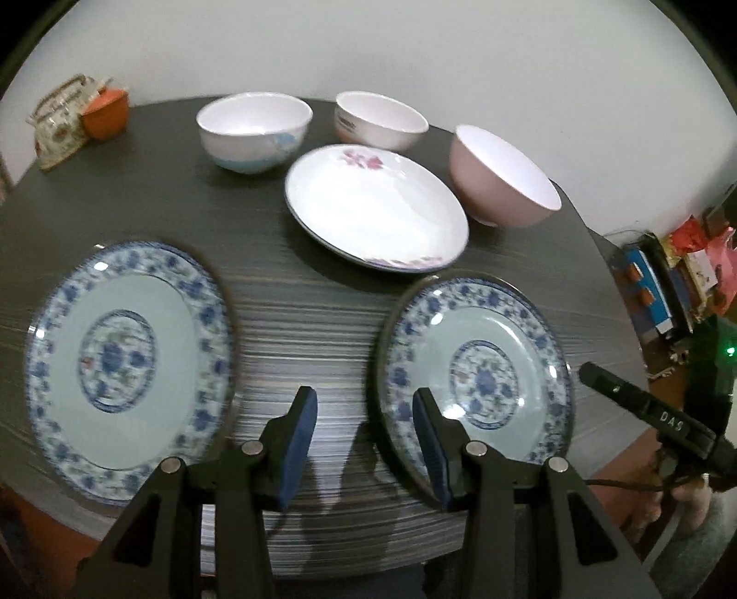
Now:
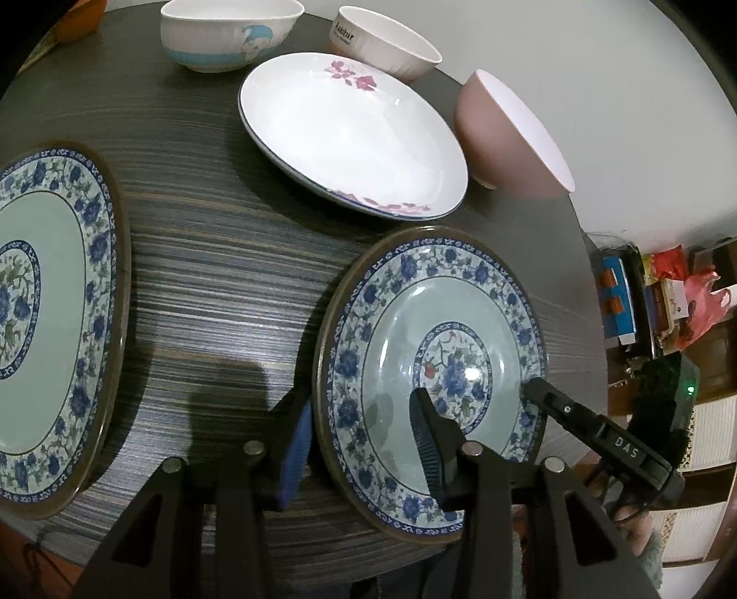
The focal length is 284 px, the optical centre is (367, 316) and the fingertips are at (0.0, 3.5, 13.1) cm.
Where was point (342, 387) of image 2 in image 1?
[397, 392]
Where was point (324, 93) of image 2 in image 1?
[344, 178]
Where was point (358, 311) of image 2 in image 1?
[401, 340]
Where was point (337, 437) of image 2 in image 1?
[398, 426]
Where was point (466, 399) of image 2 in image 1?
[497, 398]
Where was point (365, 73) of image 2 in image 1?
[372, 155]
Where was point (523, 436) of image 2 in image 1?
[556, 423]
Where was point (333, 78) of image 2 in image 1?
[348, 164]
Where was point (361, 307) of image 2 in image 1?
[404, 337]
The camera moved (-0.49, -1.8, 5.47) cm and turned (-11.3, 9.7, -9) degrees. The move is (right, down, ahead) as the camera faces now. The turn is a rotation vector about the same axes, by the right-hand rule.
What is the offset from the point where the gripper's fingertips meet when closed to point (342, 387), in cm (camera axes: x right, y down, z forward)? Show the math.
Same point in image 1: (397, 392)
Lens distortion: small
With the camera's turn undone = (397, 392) rotated by (11.3, -9.7, 9) degrees = (341, 334)
Parallax in y = 334 - 387 = -53 px
Pixels from centre = 334 - 316 = 18 px
Depth = (focal length * move down - pixels from centre * move ahead) / parallax = (284 * (-1.8) - 18 * 5.47) / (-53) = (-511.2 - 98.46) / (-53) = -609.66 / (-53) = 11.5 cm
Right of the camera = (x - centre x) * depth / focal length = (342 - 367) * 11.5 / 284 = -1.0 cm
Down from the camera = (y - centre y) * depth / focal length = (387 - 316) * 11.5 / 284 = 2.9 cm
Offset = (right, down, depth) - fingertips = (-1.0, 2.9, 11.5) - (0.0, 3.5, 13.1) = (-1.0, -0.6, -1.6) cm
Would closing now pinch that exact spot? yes
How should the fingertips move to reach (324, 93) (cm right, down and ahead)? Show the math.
Same point in image 1: (344, 178)
Lens distortion: too large to triangulate
Depth ~ 16.6 cm
Right of the camera ~ -3.3 cm
Down from the camera ~ -17.2 cm
Offset = (right, down, depth) - fingertips = (-3.3, -17.2, 16.6) - (0.0, 3.5, 13.1) = (-3.3, -20.7, 3.5) cm
Would closing now pinch that exact spot? no
